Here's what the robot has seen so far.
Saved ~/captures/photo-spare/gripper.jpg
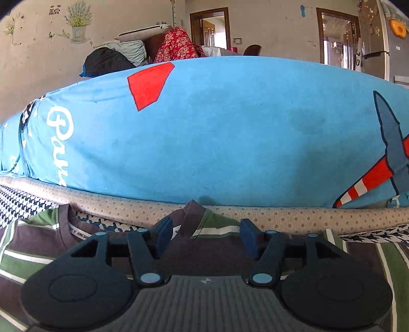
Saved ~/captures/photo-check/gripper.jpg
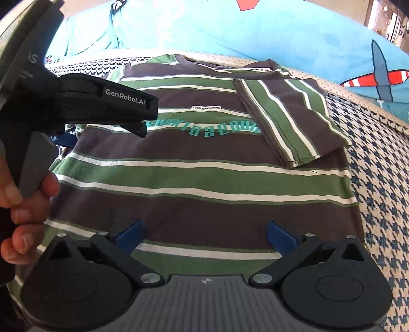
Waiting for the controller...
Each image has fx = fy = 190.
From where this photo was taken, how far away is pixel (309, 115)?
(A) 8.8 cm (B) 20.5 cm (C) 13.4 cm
(B)
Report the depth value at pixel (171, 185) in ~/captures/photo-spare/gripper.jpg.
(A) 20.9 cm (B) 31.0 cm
(A)
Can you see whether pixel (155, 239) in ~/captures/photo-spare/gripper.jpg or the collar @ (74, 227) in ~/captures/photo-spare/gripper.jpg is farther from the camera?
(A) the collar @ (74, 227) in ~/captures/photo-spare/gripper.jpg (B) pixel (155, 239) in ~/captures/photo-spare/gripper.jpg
(A)
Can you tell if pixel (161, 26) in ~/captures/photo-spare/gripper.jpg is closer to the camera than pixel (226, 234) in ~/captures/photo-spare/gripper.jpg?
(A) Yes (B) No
(B)
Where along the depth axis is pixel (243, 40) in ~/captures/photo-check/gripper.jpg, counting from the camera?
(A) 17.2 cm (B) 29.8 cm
(B)
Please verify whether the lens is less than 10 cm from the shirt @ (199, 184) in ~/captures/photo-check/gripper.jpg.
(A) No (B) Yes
(A)
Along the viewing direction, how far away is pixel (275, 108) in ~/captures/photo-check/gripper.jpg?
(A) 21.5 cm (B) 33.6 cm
(A)
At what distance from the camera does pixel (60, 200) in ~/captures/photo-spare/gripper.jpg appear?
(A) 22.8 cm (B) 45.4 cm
(A)
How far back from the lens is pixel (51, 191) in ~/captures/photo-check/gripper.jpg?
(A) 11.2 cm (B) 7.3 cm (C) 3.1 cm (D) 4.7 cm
(A)
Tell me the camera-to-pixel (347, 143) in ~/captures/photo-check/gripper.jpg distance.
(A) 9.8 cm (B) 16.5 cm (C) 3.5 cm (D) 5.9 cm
(B)
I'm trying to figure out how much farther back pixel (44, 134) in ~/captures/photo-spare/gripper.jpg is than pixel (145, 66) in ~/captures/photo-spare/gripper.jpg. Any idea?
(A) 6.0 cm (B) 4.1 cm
(B)
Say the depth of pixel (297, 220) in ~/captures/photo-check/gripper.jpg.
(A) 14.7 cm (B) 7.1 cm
(A)
